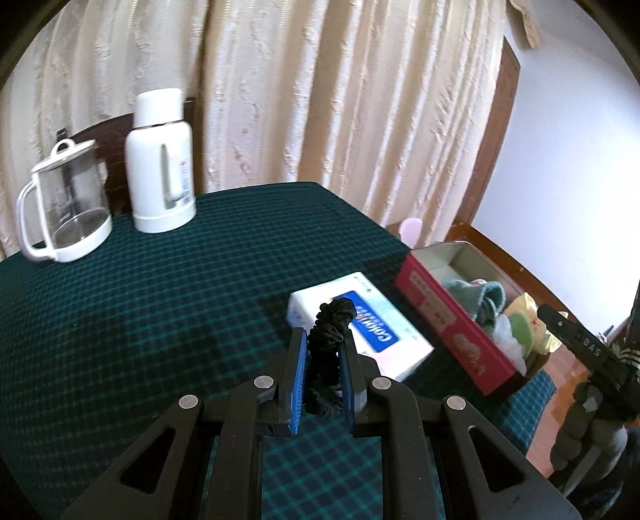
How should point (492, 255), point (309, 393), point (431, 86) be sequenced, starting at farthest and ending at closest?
point (492, 255), point (431, 86), point (309, 393)

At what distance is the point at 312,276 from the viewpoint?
33.7 cm

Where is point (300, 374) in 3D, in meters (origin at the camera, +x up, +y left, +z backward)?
(-0.039, 0.008, -0.088)

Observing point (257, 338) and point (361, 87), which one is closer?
point (257, 338)

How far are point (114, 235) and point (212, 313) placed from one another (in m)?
0.284

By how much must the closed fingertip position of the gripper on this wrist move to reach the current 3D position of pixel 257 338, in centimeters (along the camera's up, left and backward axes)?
(-3.6, 6.6, -11.5)

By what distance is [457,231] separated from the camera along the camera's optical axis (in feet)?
6.925

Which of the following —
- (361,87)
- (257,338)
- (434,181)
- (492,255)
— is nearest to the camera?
(257,338)

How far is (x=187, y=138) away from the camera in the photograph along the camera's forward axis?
1.040ft

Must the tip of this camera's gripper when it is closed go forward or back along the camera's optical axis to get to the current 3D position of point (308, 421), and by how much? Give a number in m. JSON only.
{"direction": "forward", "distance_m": 0.055}

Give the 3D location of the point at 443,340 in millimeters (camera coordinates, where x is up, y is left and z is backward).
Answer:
(-89, -157, -280)

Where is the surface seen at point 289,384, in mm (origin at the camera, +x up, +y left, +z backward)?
(-39, 11, -79)

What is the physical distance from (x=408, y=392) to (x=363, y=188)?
870 mm

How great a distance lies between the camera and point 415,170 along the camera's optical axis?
3.327ft

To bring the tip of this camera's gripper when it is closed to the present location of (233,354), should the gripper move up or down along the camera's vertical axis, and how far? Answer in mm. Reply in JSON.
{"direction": "down", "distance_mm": 48}

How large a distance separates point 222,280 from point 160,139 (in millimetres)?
238

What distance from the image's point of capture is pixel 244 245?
0.365 metres

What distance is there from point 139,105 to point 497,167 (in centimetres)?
266.8

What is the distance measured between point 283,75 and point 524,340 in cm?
77.7

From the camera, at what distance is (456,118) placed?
0.913 m

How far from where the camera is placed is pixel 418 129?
866 millimetres

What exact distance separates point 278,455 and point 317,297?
15.1 centimetres

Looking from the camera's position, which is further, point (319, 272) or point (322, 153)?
point (322, 153)

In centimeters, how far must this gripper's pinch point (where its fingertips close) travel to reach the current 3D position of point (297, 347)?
3.1

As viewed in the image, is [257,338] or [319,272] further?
[319,272]

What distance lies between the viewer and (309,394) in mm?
115

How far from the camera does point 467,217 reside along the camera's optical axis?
82.58 inches
